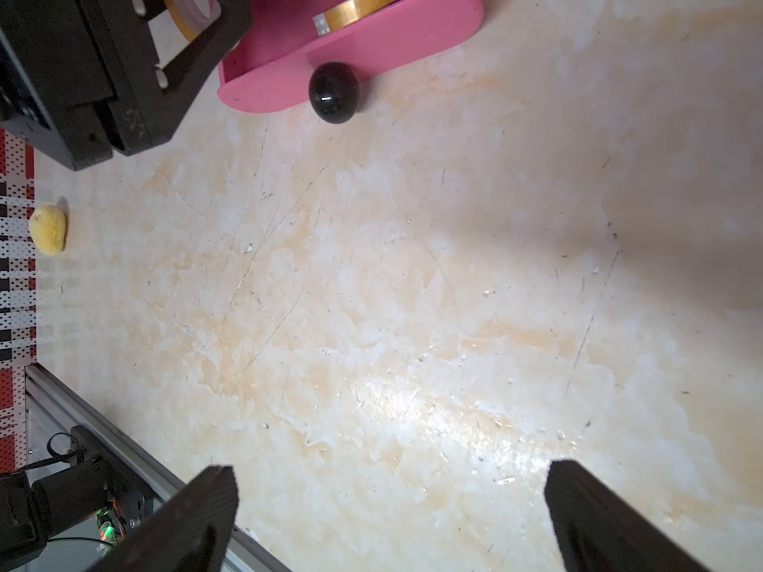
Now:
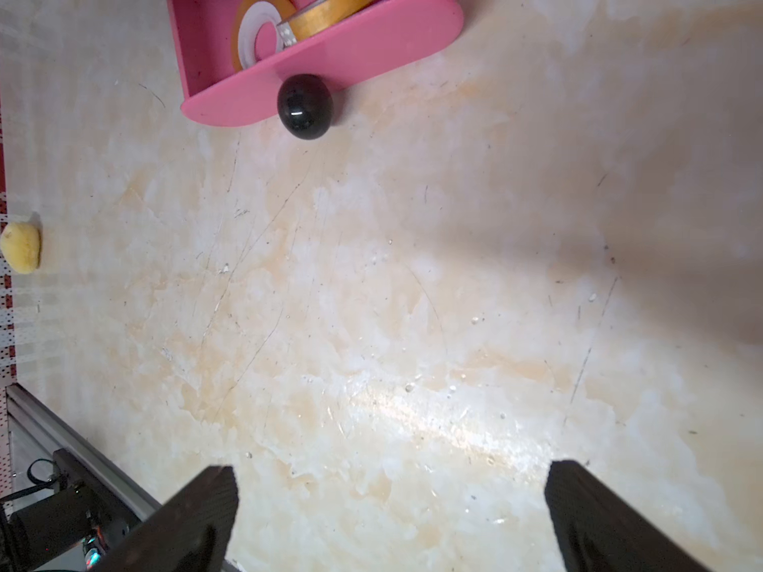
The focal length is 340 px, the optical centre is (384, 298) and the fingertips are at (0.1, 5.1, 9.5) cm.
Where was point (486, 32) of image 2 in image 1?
[503, 28]
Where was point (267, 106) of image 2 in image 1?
[298, 92]
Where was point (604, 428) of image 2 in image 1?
[604, 391]
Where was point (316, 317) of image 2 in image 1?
[336, 293]
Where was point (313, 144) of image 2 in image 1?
[338, 131]
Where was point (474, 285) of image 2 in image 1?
[486, 260]
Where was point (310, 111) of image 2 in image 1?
[339, 97]
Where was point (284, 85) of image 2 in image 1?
[315, 73]
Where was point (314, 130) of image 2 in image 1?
[341, 116]
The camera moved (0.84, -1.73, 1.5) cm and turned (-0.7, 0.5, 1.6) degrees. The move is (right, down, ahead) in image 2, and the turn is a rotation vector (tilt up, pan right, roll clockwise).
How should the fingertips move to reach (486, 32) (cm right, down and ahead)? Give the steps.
Same point in image 1: (503, 28)
Lens distortion: small, but non-square pixels can throw off triangulation
Depth ≈ 16.5 cm
Right of the camera ≈ 5.0 cm
Down from the camera ≈ -12.1 cm
Offset = (right, down, depth) - fingertips = (5.0, -12.1, 16.5) - (0.1, 5.1, 9.5) = (4.9, -17.2, 7.0) cm
Is that point where the fingertips would close? no
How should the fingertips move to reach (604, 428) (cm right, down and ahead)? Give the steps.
Same point in image 1: (604, 391)
Lens distortion: small
Corrected for the turn = (604, 391) rotated by (0.7, -0.5, -1.6) degrees = (602, 380)
Shift in y = 380 - 428 = -48 px
Pixels from centre = 380 - 298 = 82 px
Depth = (focal length × move down - pixels from centre × move ahead) / shift = (340 × (-1.73) - 82 × 1.5) / (-48) = (-588.2 - 123) / (-48) = -711.2 / (-48) = 14.8 cm
Right of the camera ≈ 9.6 cm
Down from the camera ≈ 5.3 cm
Offset = (right, down, depth) - fingertips = (9.6, 5.3, 14.8) - (0.1, 5.1, 9.5) = (9.5, 0.2, 5.3) cm
Is that point where the fingertips would close? no
